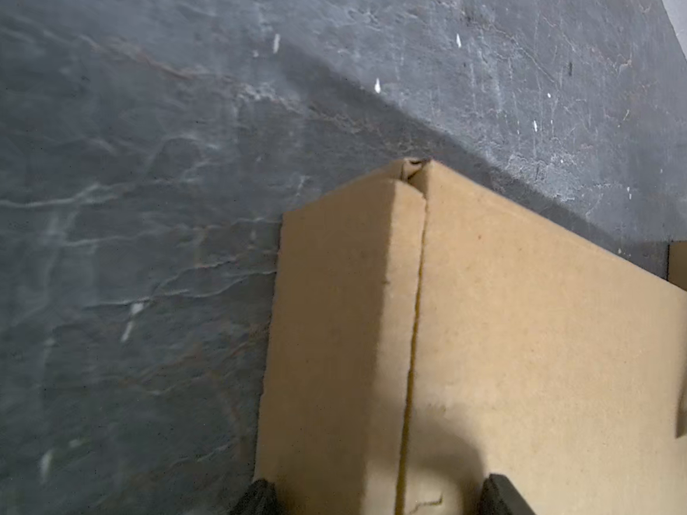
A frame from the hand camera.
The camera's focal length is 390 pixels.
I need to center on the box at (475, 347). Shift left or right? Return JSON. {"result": "right"}
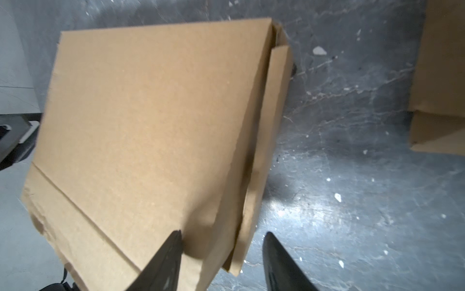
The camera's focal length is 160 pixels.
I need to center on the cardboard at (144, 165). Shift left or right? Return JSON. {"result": "left"}
